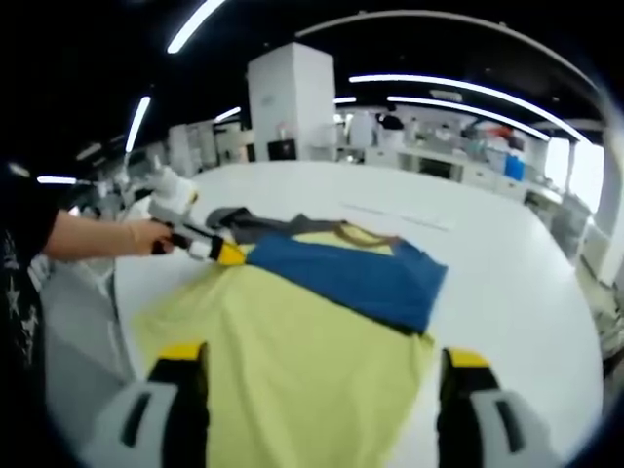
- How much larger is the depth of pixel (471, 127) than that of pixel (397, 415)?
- My estimate is 369.5 cm.
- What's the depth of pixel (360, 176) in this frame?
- I'd say 83.7 cm.
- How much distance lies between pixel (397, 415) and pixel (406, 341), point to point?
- Just about 8.5 cm.
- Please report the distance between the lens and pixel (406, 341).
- Pixel (406, 341) sits about 19.5 cm away.
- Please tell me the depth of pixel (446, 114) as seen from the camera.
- 428.9 cm or so.
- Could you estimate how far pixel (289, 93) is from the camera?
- I'd estimate 219.8 cm.
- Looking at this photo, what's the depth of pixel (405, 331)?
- It's 20.6 cm away.
